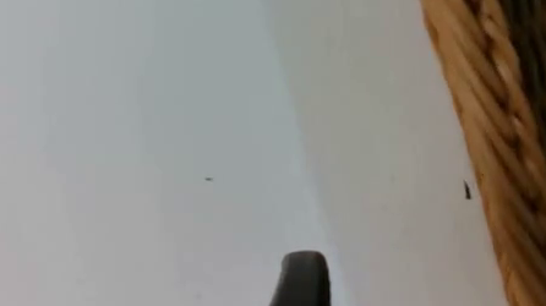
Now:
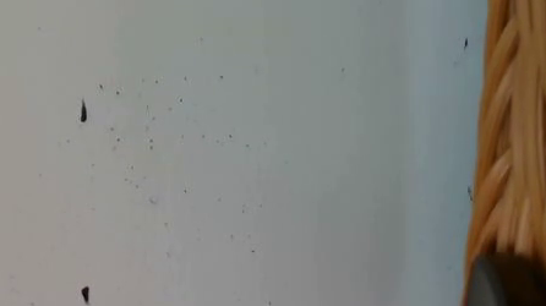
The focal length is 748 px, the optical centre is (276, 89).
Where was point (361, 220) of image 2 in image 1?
out of view
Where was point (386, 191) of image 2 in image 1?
out of view
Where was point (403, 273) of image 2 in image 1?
out of view
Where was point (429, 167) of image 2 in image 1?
out of view
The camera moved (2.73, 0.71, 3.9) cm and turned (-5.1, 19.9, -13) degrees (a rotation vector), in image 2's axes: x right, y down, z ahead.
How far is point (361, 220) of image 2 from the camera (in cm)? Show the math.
In image 1: out of view, so can't triangulate
Depth by eye ≈ 27.0 cm
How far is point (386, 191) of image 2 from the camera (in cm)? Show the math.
In image 1: out of view, so can't triangulate
Depth by eye ≈ 27.7 cm
